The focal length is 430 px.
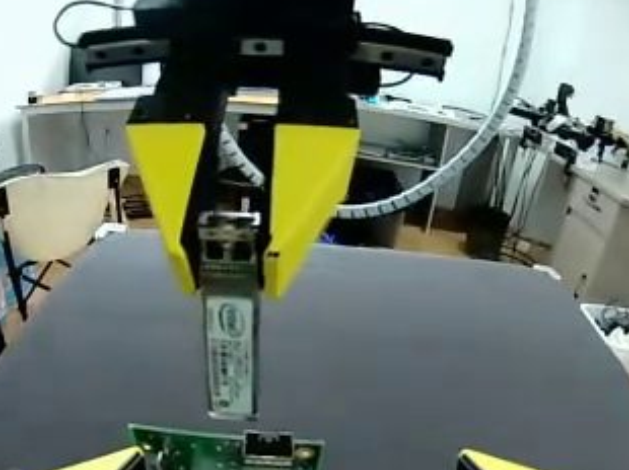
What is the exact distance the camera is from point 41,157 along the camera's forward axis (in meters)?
2.47

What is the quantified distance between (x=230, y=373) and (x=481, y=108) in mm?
3017

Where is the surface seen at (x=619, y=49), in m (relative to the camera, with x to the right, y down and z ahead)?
(2.163, -1.433, 2.274)

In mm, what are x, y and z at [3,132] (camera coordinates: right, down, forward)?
(-1879, -715, 2064)

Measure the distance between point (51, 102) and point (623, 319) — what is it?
3233mm

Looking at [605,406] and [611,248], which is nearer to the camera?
[605,406]

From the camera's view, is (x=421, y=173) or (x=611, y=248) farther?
(x=421, y=173)

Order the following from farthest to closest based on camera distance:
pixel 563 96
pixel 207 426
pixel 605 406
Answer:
1. pixel 563 96
2. pixel 605 406
3. pixel 207 426

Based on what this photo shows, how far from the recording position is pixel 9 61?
1.97 metres

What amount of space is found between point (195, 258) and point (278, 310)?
319 millimetres

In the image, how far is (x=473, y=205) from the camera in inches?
106.96

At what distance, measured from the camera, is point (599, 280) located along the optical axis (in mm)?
1610

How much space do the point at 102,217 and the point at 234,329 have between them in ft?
4.57

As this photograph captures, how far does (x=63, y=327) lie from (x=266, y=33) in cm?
35.8

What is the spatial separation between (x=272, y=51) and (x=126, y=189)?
2966mm

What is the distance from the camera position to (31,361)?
1.040ft

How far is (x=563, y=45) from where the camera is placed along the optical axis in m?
2.38

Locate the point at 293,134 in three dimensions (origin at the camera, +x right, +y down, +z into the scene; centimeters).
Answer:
(-0.7, -3.3, 13.9)

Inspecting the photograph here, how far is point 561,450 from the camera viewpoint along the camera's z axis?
0.29 m

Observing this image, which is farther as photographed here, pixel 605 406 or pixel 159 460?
pixel 605 406

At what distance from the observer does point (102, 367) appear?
12.96 inches

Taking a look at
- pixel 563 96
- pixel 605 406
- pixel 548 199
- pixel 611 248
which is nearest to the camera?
pixel 605 406

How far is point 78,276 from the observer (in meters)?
0.45
